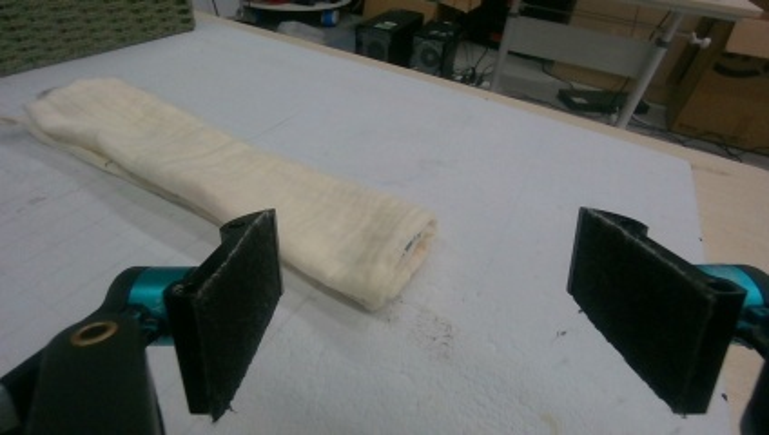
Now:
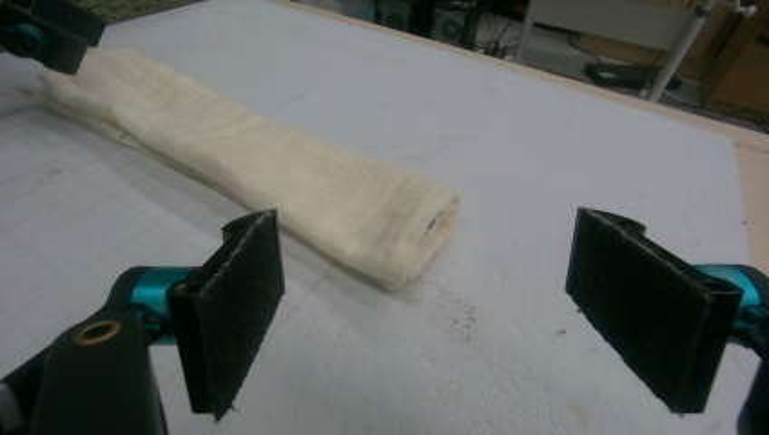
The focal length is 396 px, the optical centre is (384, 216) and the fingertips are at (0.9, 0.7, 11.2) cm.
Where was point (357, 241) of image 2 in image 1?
[338, 263]
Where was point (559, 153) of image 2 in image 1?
[531, 176]
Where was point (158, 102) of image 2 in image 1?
[143, 131]
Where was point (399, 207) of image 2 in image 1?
[378, 230]
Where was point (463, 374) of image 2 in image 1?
[441, 389]
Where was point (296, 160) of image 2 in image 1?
[279, 186]
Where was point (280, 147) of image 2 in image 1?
[263, 174]
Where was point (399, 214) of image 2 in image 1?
[378, 237]
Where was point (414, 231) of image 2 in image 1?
[392, 252]
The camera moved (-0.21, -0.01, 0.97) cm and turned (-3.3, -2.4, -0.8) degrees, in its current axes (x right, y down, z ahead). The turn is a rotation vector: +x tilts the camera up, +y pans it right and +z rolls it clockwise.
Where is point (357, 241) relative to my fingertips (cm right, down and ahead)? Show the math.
Same point in image 1: (338, 263)
Lens distortion: small
Without the rotation = (338, 263) rotated by (3.3, 2.4, 0.8) degrees = (354, 239)
Parallax in x = 354 - 357 = -3 px, too small to triangulate
Depth ≈ 19.0 cm
Right of the camera = (x - centre x) * depth / focal length = (357 - 384) * 19.0 / 396 = -1.3 cm
Down from the camera = (y - centre y) * depth / focal length = (241 - 216) * 19.0 / 396 = 1.2 cm
Offset = (right, down, depth) - fingertips = (-1.3, 1.2, 19.0) - (0.9, 0.7, 11.2) = (-2.2, 0.5, 7.8) cm
Between the fingers? no
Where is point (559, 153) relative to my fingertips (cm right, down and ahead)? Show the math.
Same point in image 1: (531, 176)
Lens distortion: small
Without the rotation = (531, 176) rotated by (3.3, 2.4, 0.8) degrees = (552, 154)
Parallax in x = 552 - 559 = -7 px, too small to triangulate
Depth ≈ 29.5 cm
Right of the camera ≈ 13.2 cm
Down from the camera ≈ -4.8 cm
Offset = (right, down, depth) - fingertips = (13.2, -4.8, 29.5) - (0.9, 0.7, 11.2) = (12.3, -5.5, 18.3) cm
Between the fingers? no
